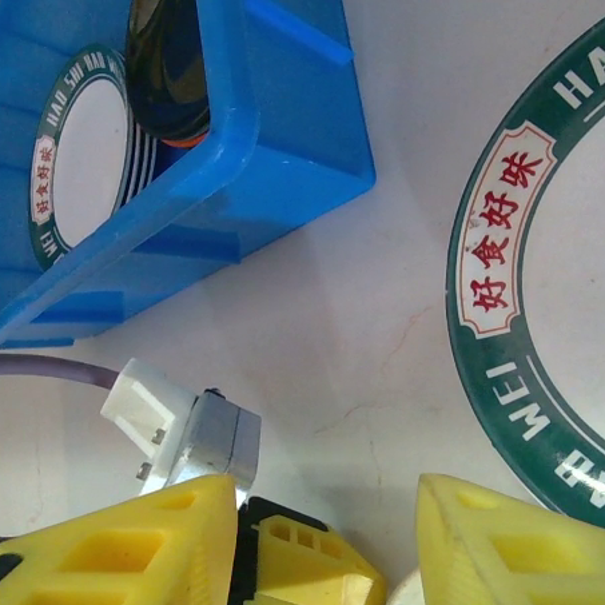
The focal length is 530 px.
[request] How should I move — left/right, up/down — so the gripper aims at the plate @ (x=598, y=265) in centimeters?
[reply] Right by 9.1 centimetres, then up by 0.8 centimetres
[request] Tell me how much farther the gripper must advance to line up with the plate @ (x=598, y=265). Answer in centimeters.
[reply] Approximately 9.5 centimetres
